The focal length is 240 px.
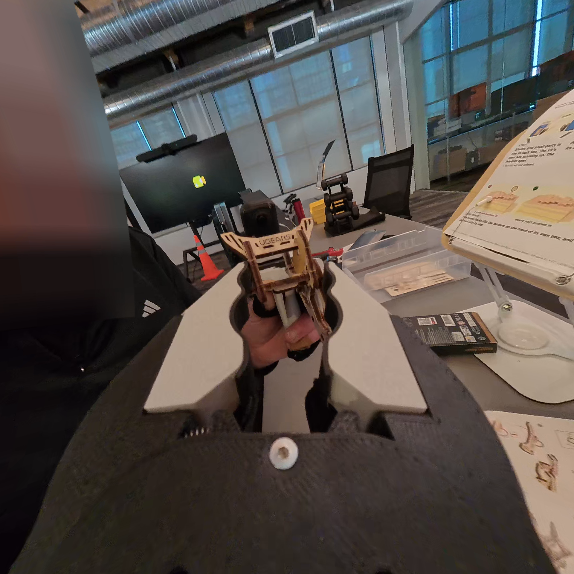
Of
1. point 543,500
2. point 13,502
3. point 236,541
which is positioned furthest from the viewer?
point 543,500

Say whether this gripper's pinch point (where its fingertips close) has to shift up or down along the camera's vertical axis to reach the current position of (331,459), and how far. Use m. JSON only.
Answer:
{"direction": "down", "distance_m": 0.050}

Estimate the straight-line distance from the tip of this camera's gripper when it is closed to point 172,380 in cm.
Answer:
10.0

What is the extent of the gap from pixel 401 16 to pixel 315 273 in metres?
5.680

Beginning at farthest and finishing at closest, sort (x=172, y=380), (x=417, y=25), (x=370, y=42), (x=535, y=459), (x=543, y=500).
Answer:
(x=370, y=42) → (x=417, y=25) → (x=535, y=459) → (x=543, y=500) → (x=172, y=380)

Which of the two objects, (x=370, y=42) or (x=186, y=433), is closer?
(x=186, y=433)

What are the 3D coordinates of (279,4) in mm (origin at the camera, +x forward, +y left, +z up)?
(3207, 94, 3760)

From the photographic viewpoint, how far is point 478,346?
1.328 feet

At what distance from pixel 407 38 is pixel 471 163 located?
232.7 centimetres

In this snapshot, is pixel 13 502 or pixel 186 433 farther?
pixel 13 502

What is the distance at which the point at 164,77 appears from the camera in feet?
11.977

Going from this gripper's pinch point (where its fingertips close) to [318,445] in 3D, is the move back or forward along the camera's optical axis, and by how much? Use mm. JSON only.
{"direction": "back", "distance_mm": 102}

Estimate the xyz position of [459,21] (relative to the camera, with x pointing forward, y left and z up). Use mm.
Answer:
(3879, -2781, 4283)

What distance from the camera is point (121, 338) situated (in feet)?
1.066

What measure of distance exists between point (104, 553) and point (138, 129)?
5.990 m

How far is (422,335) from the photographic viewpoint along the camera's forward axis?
17.99 inches

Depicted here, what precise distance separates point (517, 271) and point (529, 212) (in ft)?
0.344

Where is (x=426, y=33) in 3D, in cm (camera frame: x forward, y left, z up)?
(397.7, -230.8, 419.0)

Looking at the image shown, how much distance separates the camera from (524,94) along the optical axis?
3.951 meters

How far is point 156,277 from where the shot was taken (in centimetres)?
40.4

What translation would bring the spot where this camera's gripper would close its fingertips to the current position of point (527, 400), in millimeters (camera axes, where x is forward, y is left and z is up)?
(179, -330, -170)

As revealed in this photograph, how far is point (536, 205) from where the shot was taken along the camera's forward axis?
343 millimetres

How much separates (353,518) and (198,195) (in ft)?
13.458

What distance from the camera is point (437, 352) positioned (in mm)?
434

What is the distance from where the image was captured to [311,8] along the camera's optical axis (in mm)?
3723

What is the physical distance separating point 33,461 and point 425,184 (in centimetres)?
583.8
